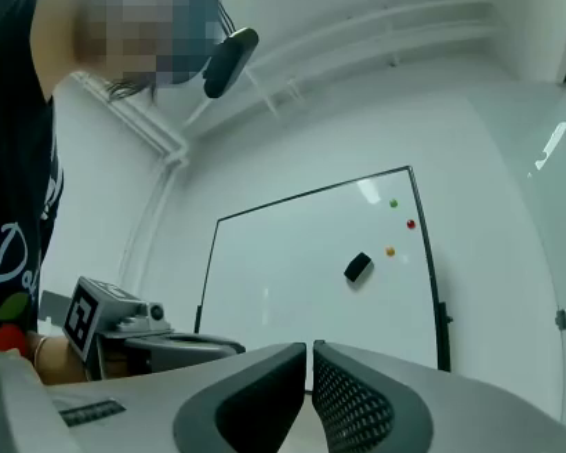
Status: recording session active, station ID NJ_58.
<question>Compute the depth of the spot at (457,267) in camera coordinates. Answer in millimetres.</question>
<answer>794</answer>
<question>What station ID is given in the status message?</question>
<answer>NJ_58</answer>
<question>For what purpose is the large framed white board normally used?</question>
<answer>It is normally used for writing or drawing with erasable markers.</answer>
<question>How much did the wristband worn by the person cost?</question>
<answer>The photo cannot show its price.</answer>
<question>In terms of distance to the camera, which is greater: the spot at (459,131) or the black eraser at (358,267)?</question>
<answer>spot at (459,131)</answer>
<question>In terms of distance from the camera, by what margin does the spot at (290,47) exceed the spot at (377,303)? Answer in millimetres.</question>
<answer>984</answer>
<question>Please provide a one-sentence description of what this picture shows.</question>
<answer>A low, wide-angle view past two dark gripper fingers shows a whiteboard with a black eraser and coloured magnets in a white room, while a person wearing a head-mounted device stands at the left beside another device bearing a square black-and-white marker.</answer>
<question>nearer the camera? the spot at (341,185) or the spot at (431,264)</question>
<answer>spot at (431,264)</answer>
